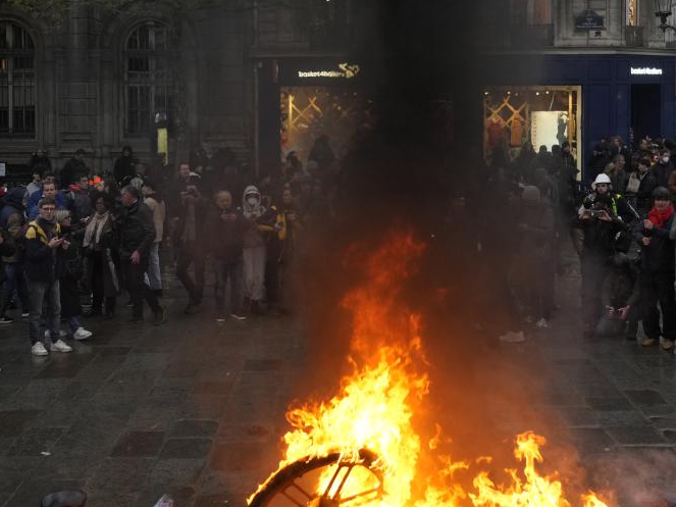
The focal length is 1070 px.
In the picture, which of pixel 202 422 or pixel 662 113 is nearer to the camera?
pixel 202 422

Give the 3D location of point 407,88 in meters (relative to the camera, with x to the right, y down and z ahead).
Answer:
(0.40, -0.95, 6.15)

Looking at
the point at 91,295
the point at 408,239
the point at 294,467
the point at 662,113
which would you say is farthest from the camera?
the point at 662,113

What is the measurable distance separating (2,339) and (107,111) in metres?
17.2

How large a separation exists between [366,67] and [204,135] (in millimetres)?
23091

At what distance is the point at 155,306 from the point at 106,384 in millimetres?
2941

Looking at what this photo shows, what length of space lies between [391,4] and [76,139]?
961 inches

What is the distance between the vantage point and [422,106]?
617cm

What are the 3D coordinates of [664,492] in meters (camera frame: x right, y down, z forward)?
(2.27, 1.66, 7.41)

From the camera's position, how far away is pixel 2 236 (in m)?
11.6

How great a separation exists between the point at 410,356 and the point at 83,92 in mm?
24552

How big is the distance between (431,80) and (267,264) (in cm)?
829

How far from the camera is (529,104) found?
2840 cm

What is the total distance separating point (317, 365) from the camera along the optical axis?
712 centimetres

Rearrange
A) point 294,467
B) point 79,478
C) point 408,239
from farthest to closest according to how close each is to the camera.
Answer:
point 79,478 > point 408,239 > point 294,467

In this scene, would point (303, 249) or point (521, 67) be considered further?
point (303, 249)

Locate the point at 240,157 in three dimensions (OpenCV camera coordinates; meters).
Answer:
(-2.49, -2.45, 27.46)

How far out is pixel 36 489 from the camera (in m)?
7.85

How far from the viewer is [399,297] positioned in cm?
624

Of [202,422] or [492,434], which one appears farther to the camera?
[202,422]

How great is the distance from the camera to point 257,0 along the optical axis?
21612 mm

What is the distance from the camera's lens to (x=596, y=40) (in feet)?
99.3

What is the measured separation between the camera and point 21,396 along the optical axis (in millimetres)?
10346
